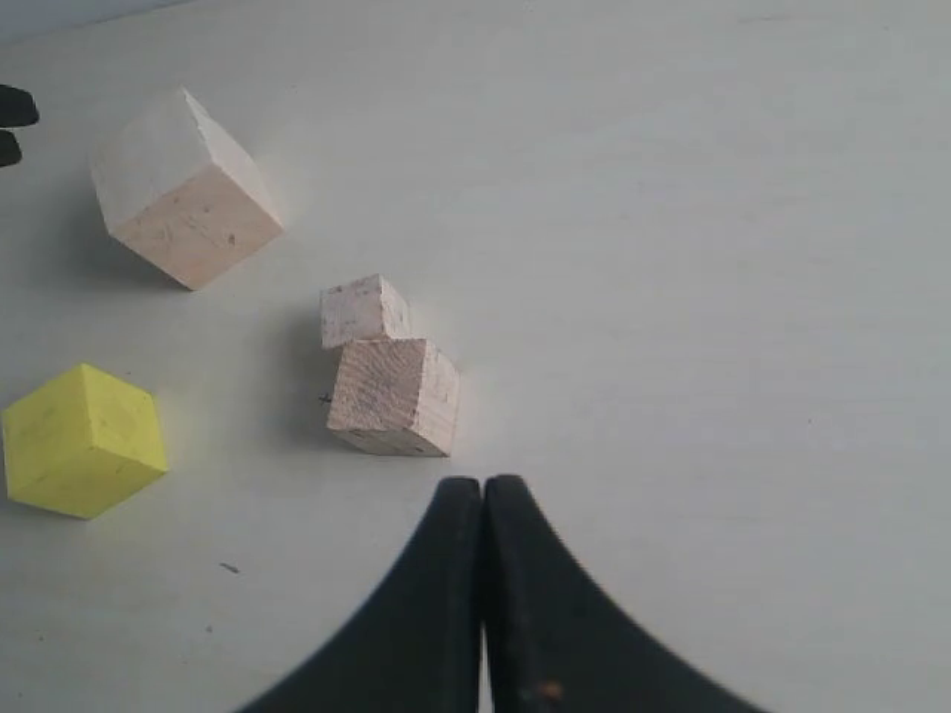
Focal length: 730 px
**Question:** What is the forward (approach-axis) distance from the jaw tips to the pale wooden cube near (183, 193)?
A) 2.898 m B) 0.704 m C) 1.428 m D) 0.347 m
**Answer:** D)

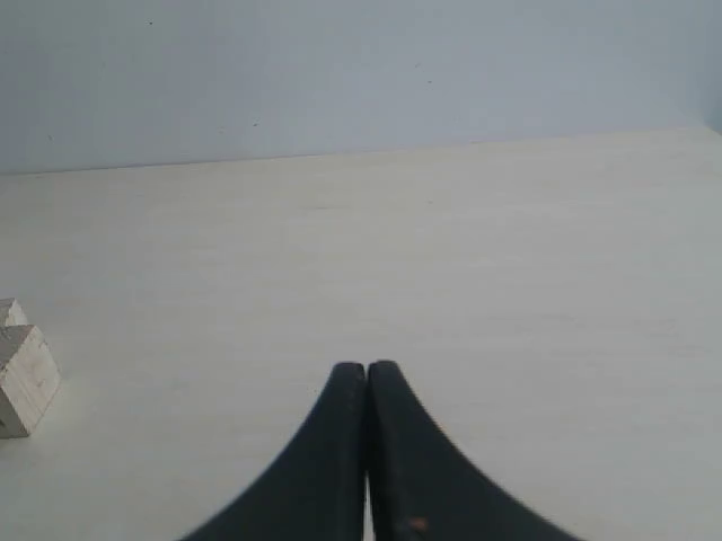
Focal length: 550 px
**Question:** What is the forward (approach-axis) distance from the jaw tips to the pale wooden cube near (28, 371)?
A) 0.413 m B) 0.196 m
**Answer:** B)

